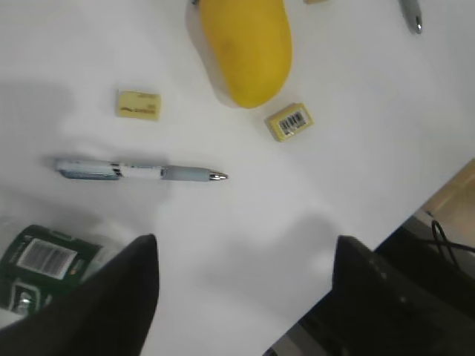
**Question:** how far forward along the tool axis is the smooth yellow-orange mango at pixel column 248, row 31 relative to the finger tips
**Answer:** Still 17.5 centimeters.

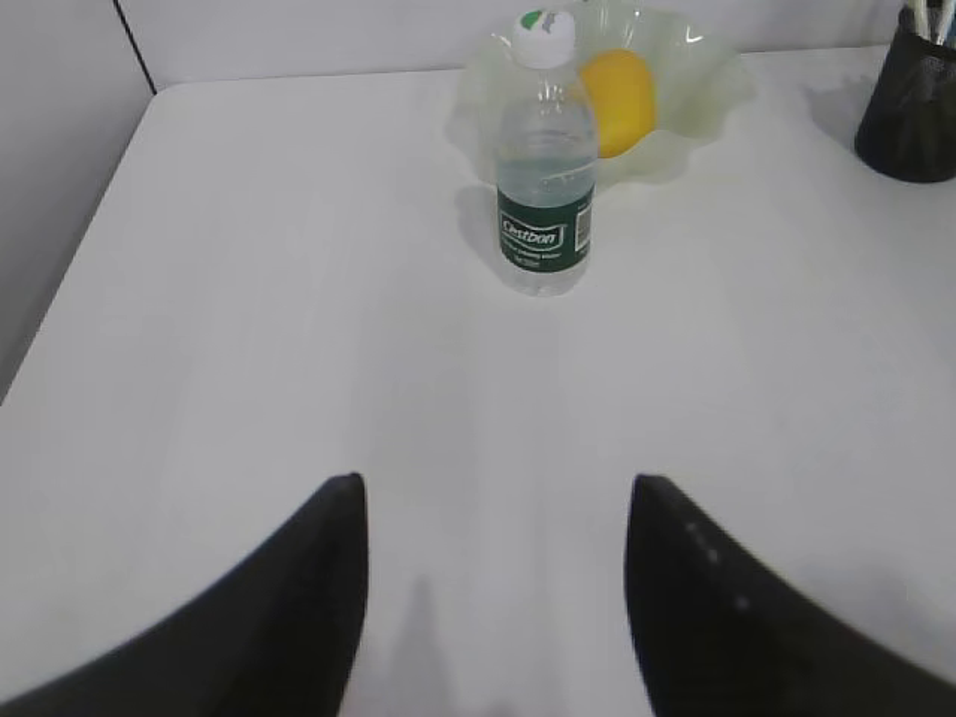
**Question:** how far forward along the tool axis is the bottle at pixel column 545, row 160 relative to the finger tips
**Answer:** Still 30.8 centimeters.

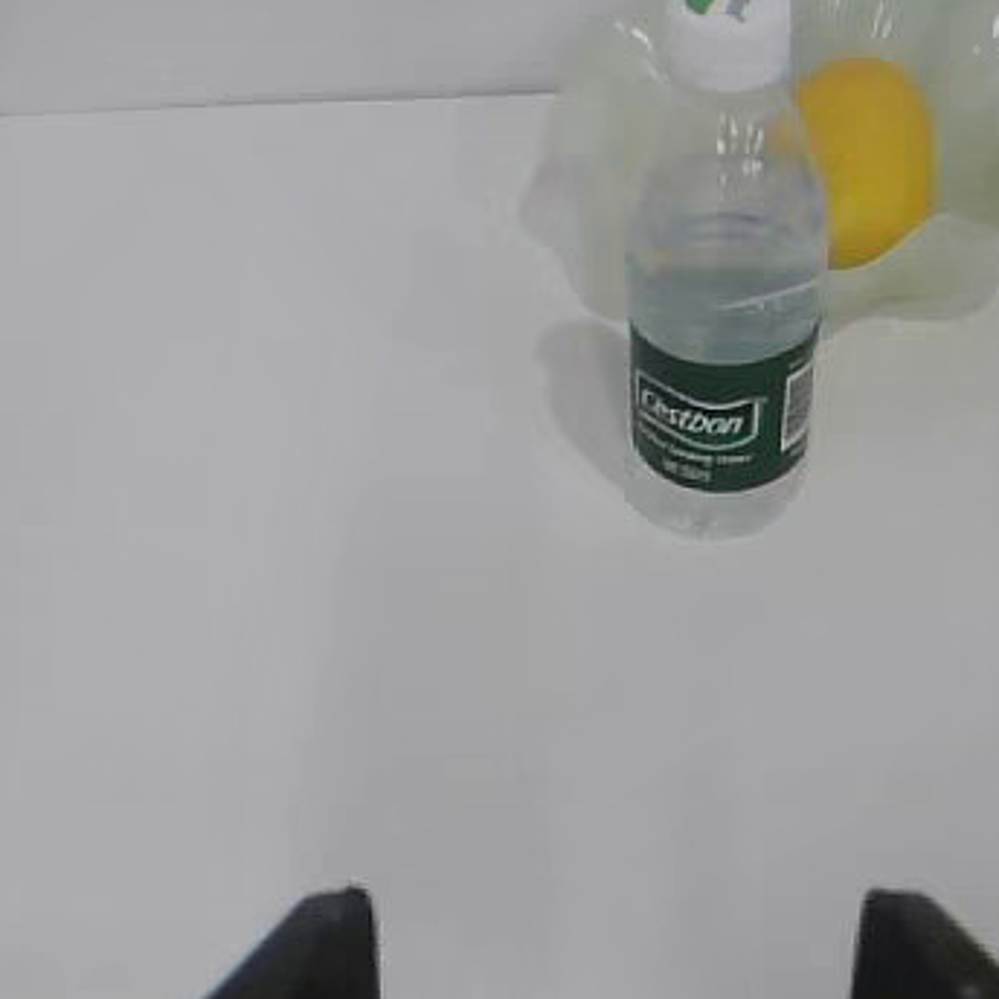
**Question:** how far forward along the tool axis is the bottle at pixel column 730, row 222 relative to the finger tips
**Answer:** Still 30.5 centimeters.

